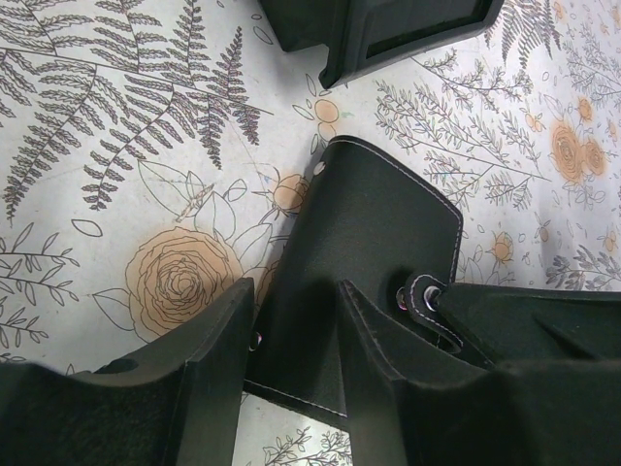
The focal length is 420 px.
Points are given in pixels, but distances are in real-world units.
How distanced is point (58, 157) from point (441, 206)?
0.148m

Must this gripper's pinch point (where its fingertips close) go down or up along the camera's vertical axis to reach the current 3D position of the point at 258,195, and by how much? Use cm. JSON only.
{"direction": "up", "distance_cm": 3.5}

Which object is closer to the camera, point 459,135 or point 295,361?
point 295,361

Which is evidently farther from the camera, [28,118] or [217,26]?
[217,26]

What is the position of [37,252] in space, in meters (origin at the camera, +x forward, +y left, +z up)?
(0.118, 0.079, -0.006)

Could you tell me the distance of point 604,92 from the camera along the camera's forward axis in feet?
1.167

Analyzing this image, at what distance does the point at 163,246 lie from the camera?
138mm

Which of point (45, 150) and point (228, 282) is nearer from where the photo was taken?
point (45, 150)

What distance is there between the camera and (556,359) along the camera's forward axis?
15.1 centimetres

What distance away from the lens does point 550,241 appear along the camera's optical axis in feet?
0.889

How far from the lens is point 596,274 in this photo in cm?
29.8

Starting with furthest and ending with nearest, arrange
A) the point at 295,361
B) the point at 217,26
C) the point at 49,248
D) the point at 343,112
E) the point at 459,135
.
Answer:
the point at 459,135 → the point at 343,112 → the point at 217,26 → the point at 295,361 → the point at 49,248

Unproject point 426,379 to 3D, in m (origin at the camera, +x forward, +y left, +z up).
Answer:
(0.067, -0.018, -0.023)

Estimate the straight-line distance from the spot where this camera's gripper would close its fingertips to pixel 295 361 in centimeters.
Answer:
2.5

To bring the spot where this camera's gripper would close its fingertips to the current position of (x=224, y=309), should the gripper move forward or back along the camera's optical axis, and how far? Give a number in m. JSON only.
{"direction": "back", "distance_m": 0.038}

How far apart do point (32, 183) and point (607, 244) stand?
1.190 feet

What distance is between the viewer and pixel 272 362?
0.457 feet

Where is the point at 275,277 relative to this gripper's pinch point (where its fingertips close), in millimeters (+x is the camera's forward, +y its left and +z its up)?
(3, 7, 4)

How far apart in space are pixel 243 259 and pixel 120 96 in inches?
2.74

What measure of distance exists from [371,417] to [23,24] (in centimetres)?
14.9

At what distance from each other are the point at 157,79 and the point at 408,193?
107mm

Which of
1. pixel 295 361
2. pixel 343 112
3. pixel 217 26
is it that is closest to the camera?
pixel 295 361

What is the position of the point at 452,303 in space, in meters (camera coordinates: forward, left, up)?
(0.152, -0.052, -0.026)

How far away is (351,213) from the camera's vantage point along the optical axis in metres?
0.161

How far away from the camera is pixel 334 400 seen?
14.5 cm

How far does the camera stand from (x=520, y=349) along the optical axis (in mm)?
147
